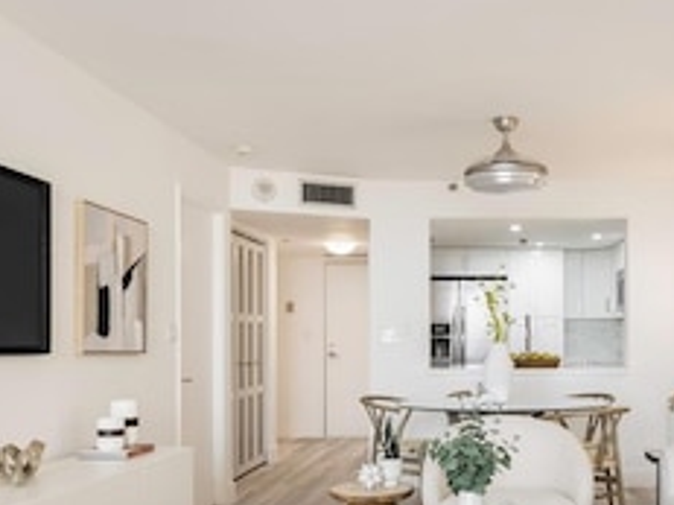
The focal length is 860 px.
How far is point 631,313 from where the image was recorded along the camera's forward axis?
6.96 m

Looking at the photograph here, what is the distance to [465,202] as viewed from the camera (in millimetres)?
7352

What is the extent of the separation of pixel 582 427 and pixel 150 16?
5189 millimetres

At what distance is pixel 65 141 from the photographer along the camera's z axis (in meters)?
4.62

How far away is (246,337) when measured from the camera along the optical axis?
26.4ft

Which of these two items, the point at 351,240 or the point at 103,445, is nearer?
the point at 103,445

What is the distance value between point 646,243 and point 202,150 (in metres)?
3.60

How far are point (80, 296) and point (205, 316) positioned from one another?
213 centimetres

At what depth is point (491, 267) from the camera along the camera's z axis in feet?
33.0

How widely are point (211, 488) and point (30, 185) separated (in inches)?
124

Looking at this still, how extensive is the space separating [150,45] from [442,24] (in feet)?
4.53

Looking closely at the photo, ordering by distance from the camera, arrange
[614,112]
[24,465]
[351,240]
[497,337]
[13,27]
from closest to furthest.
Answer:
[24,465] → [13,27] → [614,112] → [497,337] → [351,240]

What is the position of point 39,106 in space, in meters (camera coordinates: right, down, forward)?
(-1.28, -0.64, 4.39)

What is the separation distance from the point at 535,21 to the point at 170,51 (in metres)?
1.75

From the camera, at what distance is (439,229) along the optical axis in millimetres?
8740

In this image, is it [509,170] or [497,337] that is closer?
[509,170]

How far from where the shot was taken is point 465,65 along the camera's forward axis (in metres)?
4.34

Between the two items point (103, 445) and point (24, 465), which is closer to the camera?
point (24, 465)

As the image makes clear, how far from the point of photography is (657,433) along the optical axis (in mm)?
6923

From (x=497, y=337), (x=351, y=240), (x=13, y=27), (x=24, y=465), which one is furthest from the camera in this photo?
(x=351, y=240)

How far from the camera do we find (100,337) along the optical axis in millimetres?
4810

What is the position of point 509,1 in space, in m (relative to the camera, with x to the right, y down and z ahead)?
(0.71, -1.00, 3.48)

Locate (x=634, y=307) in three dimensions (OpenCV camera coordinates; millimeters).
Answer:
(2530, 465, 6971)
